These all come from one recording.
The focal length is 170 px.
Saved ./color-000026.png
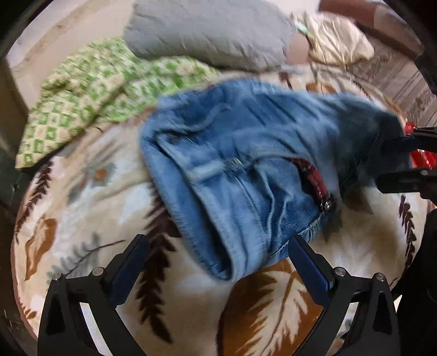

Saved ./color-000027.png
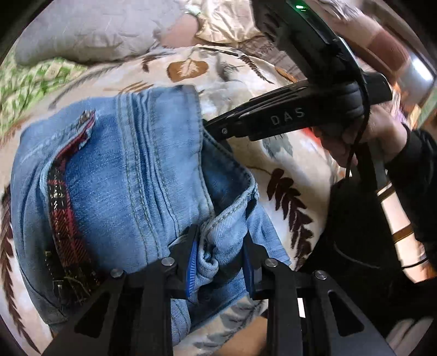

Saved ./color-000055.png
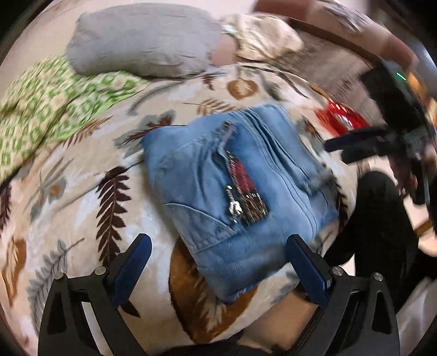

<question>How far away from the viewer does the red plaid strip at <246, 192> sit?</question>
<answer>14 cm.</answer>
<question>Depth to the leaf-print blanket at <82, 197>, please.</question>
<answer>20 cm.</answer>
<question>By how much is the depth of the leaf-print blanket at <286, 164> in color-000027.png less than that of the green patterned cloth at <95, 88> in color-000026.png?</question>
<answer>5 cm.</answer>
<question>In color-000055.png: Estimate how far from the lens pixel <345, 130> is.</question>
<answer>34 cm.</answer>
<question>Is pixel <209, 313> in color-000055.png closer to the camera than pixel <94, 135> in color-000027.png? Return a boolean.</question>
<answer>False</answer>
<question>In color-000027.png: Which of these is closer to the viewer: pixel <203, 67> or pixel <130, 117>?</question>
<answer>Pixel <130, 117>.</answer>
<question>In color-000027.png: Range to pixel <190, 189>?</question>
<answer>11 cm.</answer>
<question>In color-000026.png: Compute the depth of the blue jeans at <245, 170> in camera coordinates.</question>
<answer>15 cm.</answer>
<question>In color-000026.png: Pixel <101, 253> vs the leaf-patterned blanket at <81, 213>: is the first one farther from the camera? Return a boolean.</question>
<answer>False</answer>
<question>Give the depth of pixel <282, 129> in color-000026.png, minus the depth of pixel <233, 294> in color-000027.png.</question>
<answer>5 cm.</answer>
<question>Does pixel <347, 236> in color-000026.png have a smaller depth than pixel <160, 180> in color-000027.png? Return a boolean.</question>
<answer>False</answer>
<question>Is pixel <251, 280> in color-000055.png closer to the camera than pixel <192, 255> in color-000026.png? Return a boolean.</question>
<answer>True</answer>
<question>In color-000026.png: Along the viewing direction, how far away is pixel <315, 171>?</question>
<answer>14 cm.</answer>
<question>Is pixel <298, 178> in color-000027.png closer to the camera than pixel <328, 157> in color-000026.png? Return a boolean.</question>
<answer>False</answer>
